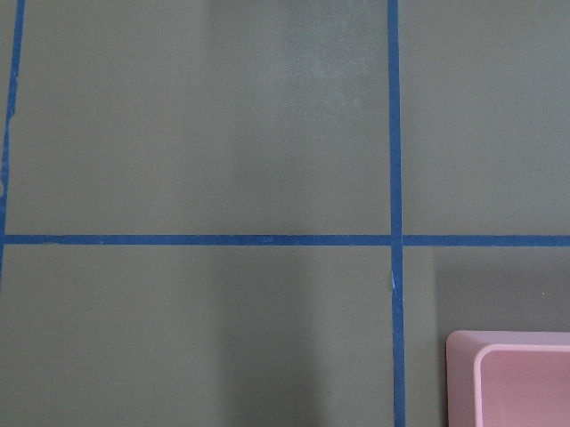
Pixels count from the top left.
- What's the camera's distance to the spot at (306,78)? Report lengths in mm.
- From where the picture was taken, the spot at (306,78) is about 410 millimetres away.
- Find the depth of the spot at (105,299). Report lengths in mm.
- The range from the camera to the spot at (105,299) is 409 millimetres.
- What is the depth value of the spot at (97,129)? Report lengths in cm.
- From the viewpoint of this photo, the spot at (97,129) is 42.8 centimetres away.
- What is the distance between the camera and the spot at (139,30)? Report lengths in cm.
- The range from the camera to the spot at (139,30) is 43.4 centimetres.
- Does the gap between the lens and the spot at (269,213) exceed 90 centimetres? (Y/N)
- N.
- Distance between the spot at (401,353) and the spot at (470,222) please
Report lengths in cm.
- Going straight from the spot at (401,353) to the spot at (470,222) covers 13.6 centimetres.
